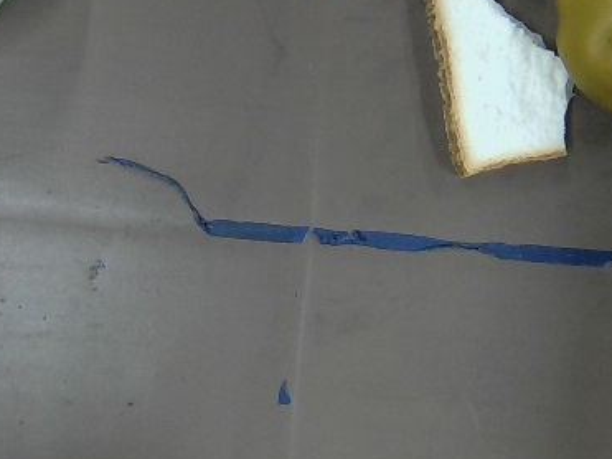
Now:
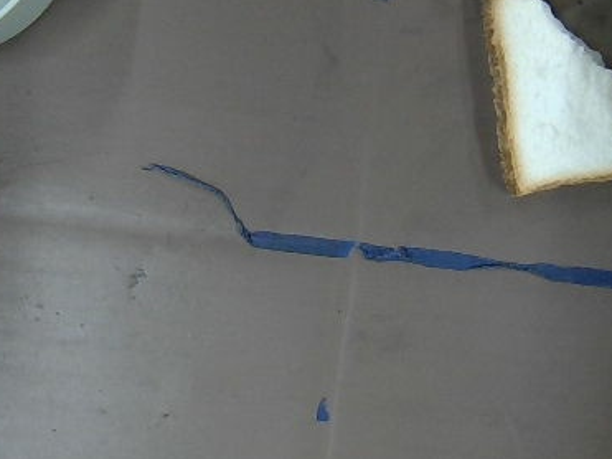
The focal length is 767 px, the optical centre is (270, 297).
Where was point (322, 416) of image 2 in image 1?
[283, 400]
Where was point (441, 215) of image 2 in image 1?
[392, 198]
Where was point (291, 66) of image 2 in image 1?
[240, 57]
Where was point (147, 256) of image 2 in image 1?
[106, 248]
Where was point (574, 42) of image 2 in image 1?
[515, 25]
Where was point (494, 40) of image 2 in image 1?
[436, 25]
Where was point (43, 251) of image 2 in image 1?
[4, 246]
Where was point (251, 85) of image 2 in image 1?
[202, 76]
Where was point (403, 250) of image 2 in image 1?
[356, 233]
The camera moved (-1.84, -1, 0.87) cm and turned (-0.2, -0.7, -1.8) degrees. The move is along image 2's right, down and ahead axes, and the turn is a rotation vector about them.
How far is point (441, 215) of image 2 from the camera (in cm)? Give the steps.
Match in image 1: (392, 198)
Lens distortion: small
Corrected for the turn = (392, 198) rotated by (0.2, 0.7, 1.8) degrees = (405, 199)
Parallax in x = 405 − 441 = -36 px
Pixels from centre = 405 − 270 = 135 px
Depth = (focal length × move right − pixels from centre × move ahead) / parallax = (767 × (-1.84) − 135 × 0.87) / (-36) = (-1411.28 − 117.45) / (-36) = -1528.73 / (-36) = 42.5 cm
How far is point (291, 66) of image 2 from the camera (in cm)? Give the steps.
Match in image 1: (240, 57)
Lens distortion: small
Corrected for the turn = (240, 57) rotated by (0.2, 0.7, 1.8) degrees = (257, 53)
Parallax in x = 257 − 291 = -34 px
Pixels from centre = 257 − 270 = -13 px
Depth = (focal length × move right − pixels from centre × move ahead) / parallax = (767 × (-1.84) − (-13) × 0.87) / (-34) = (-1411.28 − (-11.31)) / (-34) = -1399.97 / (-34) = 41.2 cm
